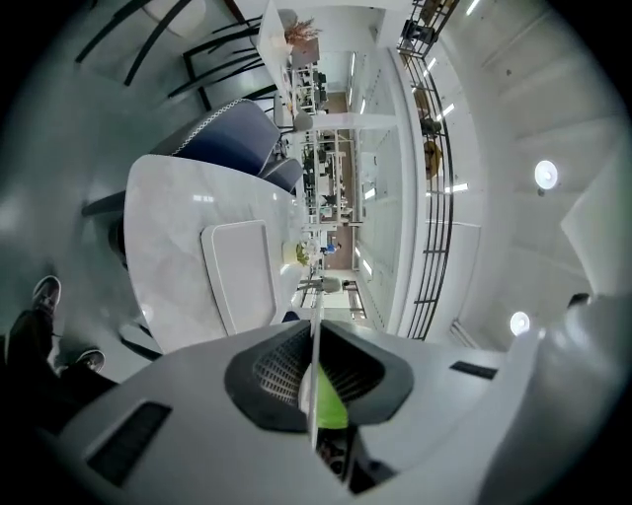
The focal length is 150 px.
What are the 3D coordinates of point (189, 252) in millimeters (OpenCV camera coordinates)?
(-244, 7, 238)

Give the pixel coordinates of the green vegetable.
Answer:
(331, 407)

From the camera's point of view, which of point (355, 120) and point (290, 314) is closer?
point (290, 314)

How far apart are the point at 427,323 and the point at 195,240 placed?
4.983 meters

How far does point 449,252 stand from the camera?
9.388ft

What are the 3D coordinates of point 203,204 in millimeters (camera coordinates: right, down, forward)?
(-241, -97, 273)

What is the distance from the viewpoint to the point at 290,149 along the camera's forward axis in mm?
3174

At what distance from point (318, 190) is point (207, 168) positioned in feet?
8.785

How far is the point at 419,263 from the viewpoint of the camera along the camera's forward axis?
2752 mm

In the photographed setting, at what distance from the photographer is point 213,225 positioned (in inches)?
11.80

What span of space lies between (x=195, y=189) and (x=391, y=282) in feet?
12.460

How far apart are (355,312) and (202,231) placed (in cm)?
536.5

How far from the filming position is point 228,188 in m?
0.351

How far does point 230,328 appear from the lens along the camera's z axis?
1.052 feet

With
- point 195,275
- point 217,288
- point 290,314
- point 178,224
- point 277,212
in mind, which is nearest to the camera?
point 178,224

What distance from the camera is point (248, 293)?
429 mm

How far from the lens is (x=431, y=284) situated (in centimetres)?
308.6

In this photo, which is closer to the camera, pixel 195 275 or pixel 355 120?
pixel 195 275
